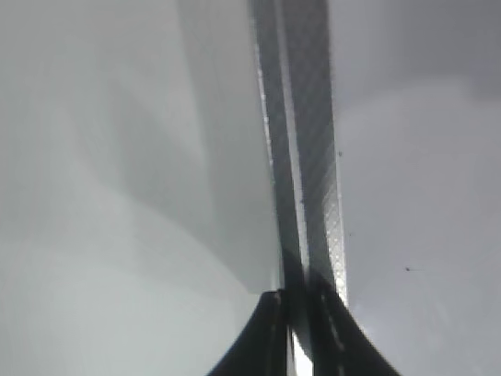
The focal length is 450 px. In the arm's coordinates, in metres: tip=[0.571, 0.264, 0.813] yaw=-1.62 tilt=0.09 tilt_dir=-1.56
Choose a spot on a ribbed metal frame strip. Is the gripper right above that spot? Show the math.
Ribbed metal frame strip: at (310, 166)
Where the gripper would land: (294, 287)
Offset right in the picture ~ 0.004 m
Offset up in the picture ~ 0.039 m
Picture right, in the arm's axes = (cos(yaw), sin(yaw)) = (cos(-1.62), sin(-1.62)) = (-0.049, -0.999)
Picture up, in the arm's axes = (-sin(yaw), cos(yaw)) = (0.999, -0.049)
Move = offset right * picture right + offset up * picture up = 0.004 * (-0.049, -0.999) + 0.039 * (0.999, -0.049) = (0.039, -0.006) m
New position = tip + move = (0.571, 0.264) + (0.039, -0.006) = (0.610, 0.258) m
Length of the move = sqrt(0.039**2 + (-0.006)**2) = 0.039 m
Lined up (within 0.02 m)? 0.039 >= 0.02, so no
